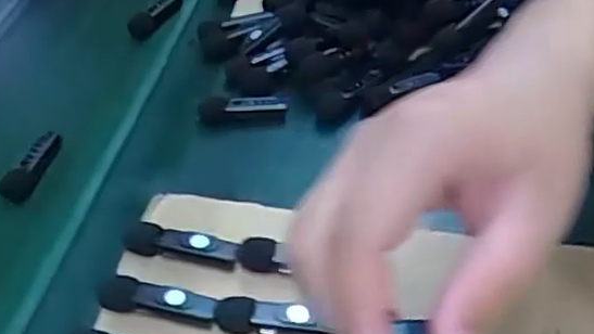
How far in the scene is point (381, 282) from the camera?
0.195m

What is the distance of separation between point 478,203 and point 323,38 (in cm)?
33.1

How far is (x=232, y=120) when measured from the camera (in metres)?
0.507

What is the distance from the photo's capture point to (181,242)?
15.32 inches

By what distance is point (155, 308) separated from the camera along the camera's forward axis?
1.173ft

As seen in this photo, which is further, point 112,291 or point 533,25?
point 112,291

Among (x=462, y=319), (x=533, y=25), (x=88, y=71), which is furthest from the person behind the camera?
(x=88, y=71)

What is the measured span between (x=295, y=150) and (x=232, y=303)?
167mm

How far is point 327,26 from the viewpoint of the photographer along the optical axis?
21.16 inches

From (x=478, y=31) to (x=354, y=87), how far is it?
0.350ft

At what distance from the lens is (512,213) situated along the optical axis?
8.16 inches

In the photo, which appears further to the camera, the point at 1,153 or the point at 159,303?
the point at 1,153

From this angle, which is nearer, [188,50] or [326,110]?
[326,110]

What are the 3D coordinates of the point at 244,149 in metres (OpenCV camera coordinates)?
(-0.038, -0.013, 0.503)

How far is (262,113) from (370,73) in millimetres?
91

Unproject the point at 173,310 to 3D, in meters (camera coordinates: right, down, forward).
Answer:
(-0.065, 0.075, 0.358)

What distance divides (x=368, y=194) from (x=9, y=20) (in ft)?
1.896

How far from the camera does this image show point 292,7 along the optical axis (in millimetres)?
558

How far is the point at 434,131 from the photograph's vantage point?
20.4 cm

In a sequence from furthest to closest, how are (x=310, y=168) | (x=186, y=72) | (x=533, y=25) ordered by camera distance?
(x=186, y=72) > (x=310, y=168) > (x=533, y=25)

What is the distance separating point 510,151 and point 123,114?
0.469 m

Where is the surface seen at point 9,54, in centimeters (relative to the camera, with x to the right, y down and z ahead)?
(-26.6, -10.4, 63.5)

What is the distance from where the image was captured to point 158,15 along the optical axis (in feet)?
2.019
